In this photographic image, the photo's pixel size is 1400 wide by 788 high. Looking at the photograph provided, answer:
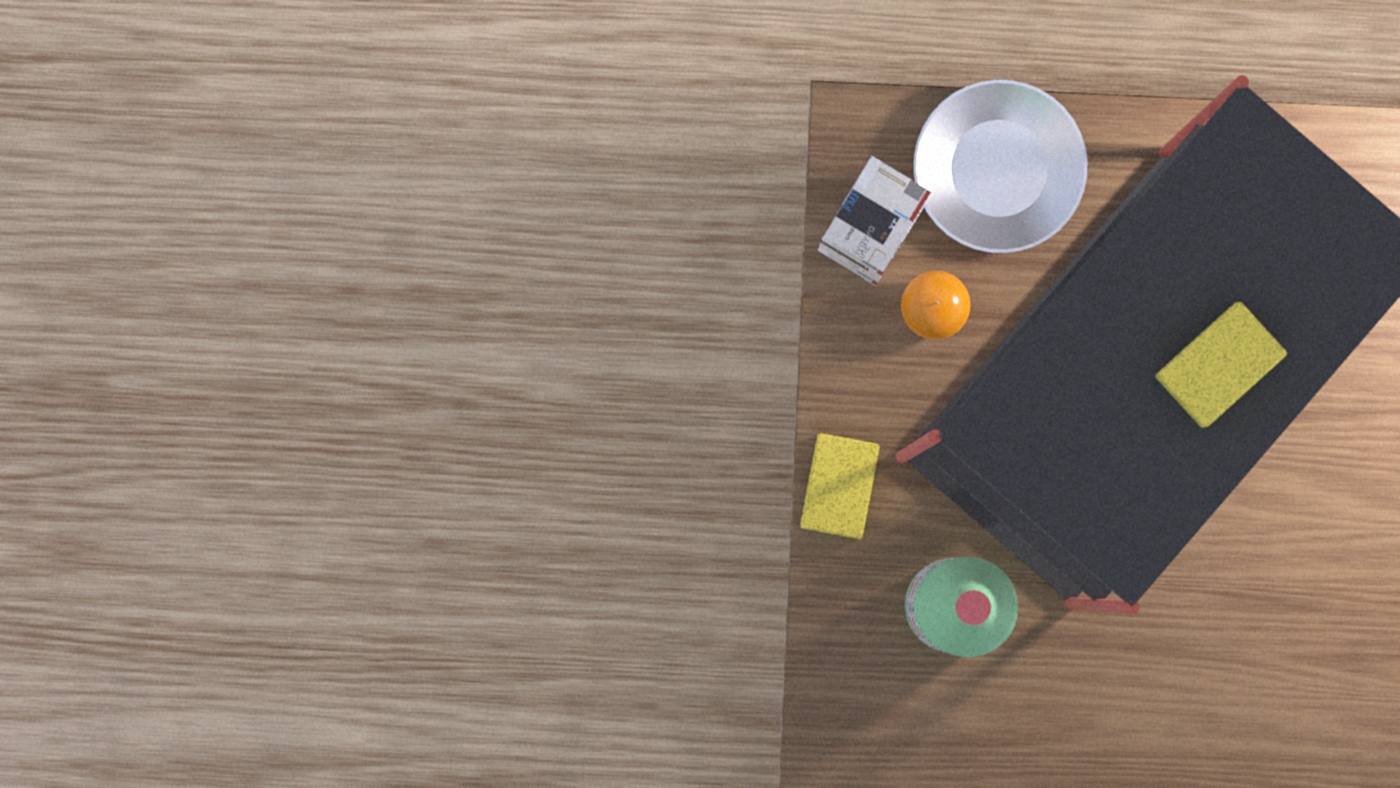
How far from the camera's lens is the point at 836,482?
12.666 feet

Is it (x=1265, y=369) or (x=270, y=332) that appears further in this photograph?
(x=270, y=332)

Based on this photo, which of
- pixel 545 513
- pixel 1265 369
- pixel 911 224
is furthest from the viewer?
pixel 545 513

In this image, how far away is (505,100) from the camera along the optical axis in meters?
4.549

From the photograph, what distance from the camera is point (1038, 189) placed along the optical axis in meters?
3.894

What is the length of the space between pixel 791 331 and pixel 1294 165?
1.262 m

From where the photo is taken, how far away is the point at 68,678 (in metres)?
4.521

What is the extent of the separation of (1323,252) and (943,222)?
60.6cm

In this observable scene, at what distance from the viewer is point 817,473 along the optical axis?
3861 mm

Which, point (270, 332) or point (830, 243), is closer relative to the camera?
point (830, 243)

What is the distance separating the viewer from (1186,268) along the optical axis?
3.336 metres

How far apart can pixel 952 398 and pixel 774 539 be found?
686 millimetres

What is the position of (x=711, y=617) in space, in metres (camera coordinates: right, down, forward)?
(0.013, 0.244, 4.524)

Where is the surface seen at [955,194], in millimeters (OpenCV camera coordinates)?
(240, -187, 3893)

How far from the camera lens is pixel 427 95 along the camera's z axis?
4550 millimetres

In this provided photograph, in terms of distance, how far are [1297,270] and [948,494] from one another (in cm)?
62.2

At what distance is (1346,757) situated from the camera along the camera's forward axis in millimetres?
3874
